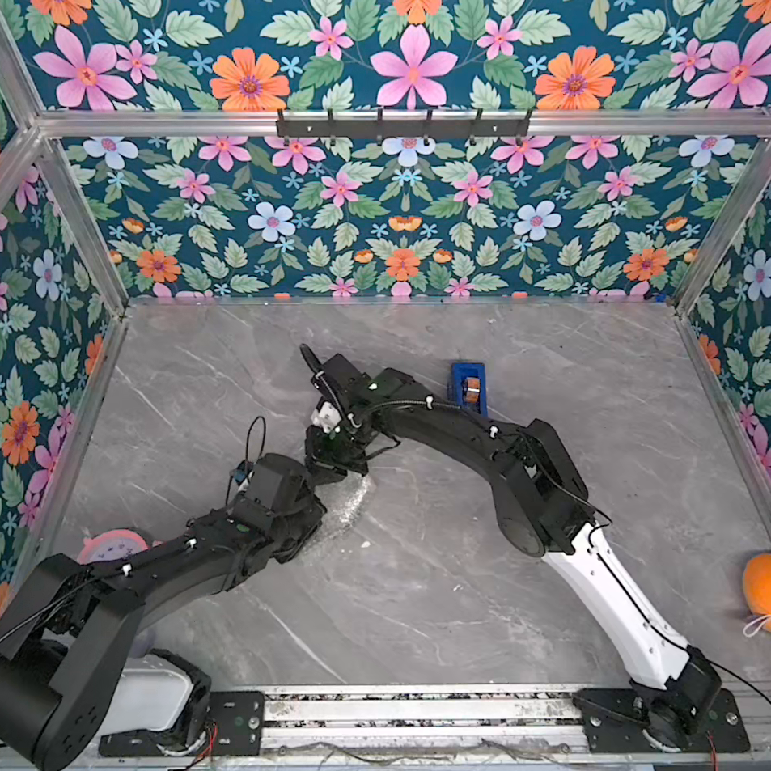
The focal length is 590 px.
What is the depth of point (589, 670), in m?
0.797
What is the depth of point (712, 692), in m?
0.666
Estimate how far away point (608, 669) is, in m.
0.796
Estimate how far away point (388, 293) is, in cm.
126.0
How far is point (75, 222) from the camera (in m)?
1.079
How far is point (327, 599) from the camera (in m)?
0.859
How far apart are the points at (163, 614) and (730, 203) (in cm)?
111.0
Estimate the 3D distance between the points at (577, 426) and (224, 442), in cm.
61.5
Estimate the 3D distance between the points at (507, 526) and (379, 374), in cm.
26.4
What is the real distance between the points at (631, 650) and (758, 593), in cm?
26.8
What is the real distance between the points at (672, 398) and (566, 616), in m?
0.470
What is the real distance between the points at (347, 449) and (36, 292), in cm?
59.5
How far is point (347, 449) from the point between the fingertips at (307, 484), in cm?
13.4
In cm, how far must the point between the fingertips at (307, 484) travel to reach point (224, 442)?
17.4
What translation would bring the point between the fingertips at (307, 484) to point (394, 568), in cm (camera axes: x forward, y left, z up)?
-7.7, -13.7, -10.9
